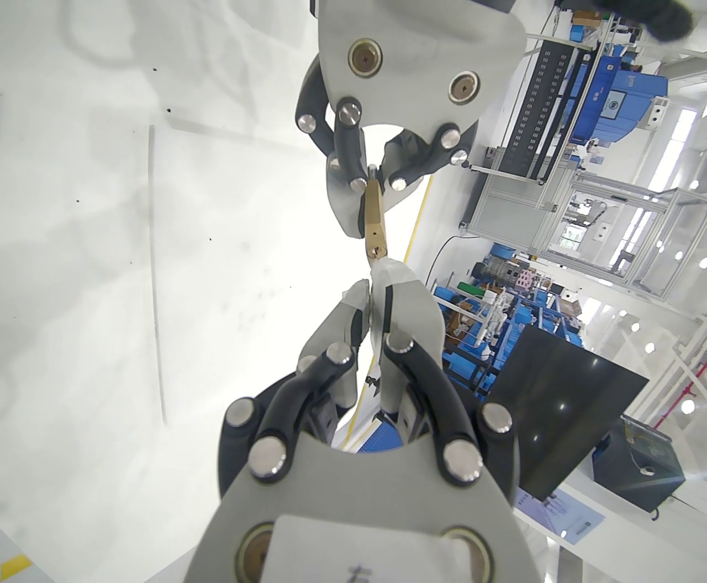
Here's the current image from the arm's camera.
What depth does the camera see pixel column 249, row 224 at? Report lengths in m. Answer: 0.253 m
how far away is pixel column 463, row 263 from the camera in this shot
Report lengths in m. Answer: 4.244 m
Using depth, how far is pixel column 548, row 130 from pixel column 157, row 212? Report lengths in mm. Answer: 2760 mm
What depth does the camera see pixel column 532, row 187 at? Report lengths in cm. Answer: 262.3 cm
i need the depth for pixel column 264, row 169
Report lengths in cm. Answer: 24.0 cm
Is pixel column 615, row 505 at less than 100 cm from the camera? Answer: no
